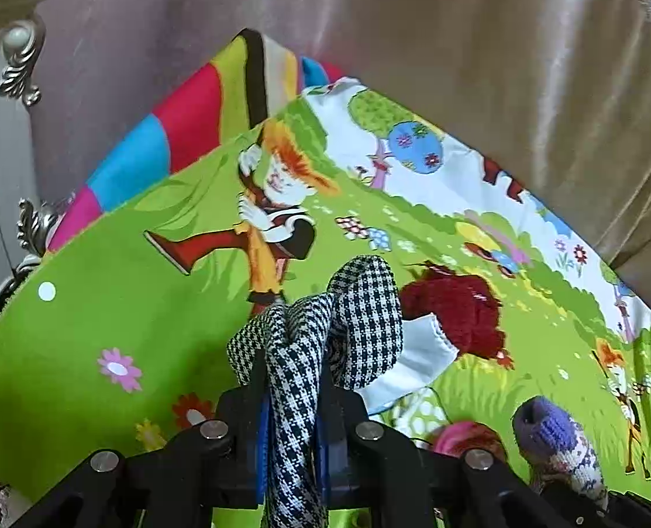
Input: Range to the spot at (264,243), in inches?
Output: 12 in.
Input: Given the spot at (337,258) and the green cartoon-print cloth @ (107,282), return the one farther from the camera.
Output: The spot at (337,258).
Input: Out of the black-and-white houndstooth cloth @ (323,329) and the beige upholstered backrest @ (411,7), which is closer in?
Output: The black-and-white houndstooth cloth.
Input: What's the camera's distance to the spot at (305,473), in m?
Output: 0.08 m.
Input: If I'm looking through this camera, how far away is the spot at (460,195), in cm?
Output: 56 cm.
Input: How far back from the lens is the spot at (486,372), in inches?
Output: 12 in.
